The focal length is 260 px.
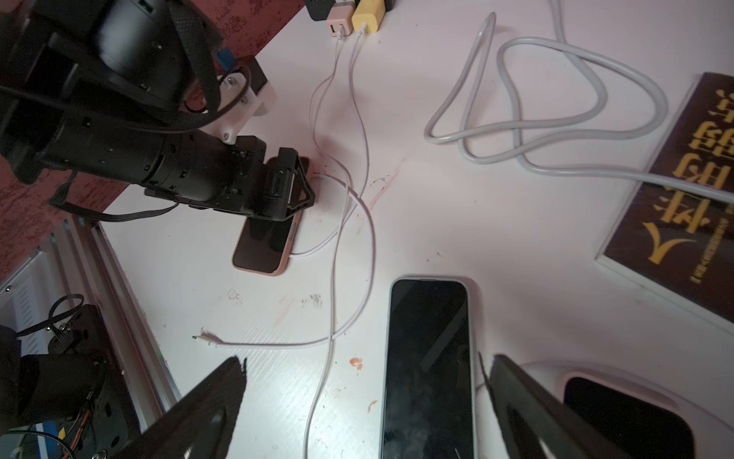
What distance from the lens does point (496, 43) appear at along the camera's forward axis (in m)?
0.343

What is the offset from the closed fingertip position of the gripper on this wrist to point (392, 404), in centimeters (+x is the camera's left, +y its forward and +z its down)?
(-2.5, 11.9, 8.9)

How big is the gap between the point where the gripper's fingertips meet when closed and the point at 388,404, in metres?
0.152

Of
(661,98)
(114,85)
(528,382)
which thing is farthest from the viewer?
(661,98)

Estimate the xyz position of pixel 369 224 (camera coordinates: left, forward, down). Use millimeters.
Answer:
(-9, 293, -1)

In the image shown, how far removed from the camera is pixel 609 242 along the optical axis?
0.704ft

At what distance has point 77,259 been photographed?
411 mm

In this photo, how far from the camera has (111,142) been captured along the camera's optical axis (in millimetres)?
157

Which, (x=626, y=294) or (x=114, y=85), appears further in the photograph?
(x=626, y=294)

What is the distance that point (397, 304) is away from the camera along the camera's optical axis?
0.244m

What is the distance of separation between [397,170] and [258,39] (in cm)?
46.7

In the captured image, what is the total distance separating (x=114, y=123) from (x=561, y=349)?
0.350m

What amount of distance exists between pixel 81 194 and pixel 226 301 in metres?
0.402

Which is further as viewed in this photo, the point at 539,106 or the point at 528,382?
the point at 539,106

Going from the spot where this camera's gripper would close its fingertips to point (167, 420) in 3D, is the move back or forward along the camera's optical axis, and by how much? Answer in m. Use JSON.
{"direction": "back", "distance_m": 0.030}

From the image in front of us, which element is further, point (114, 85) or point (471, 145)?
point (471, 145)

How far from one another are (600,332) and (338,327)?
22.3 cm

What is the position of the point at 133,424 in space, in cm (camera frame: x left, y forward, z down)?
(24.9, 27.9, 20.3)

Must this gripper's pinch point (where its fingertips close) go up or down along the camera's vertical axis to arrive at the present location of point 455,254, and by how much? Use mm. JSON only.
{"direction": "up", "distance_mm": 23}

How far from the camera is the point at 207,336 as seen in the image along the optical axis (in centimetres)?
29.9

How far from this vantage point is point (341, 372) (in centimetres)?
24.6

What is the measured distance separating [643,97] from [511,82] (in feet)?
0.410

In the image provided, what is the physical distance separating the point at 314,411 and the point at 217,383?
198 mm

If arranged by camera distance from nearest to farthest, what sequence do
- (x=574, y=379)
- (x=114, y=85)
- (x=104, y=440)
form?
1. (x=114, y=85)
2. (x=574, y=379)
3. (x=104, y=440)

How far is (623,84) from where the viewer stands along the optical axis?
27.5 cm

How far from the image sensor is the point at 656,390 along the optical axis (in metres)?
0.183

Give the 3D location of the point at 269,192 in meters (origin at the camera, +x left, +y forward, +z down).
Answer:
(0.086, 0.240, -0.028)
